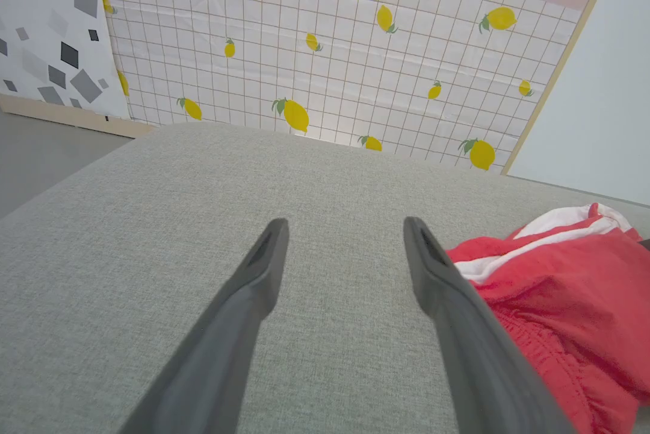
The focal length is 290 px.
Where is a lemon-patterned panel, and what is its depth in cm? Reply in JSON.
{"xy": [341, 67], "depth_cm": 80.7}
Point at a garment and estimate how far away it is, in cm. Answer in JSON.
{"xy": [581, 289], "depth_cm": 15.5}
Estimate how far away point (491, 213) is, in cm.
30.9
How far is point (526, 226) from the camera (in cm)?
27.4
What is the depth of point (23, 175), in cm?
80.2
